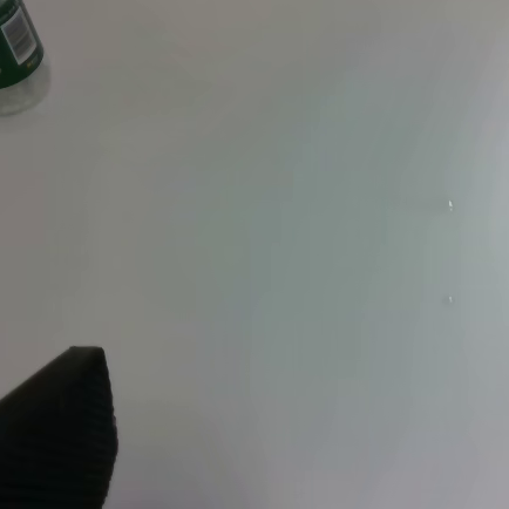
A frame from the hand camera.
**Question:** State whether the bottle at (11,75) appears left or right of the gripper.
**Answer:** left

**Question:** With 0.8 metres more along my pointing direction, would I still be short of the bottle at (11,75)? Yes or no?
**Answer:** no

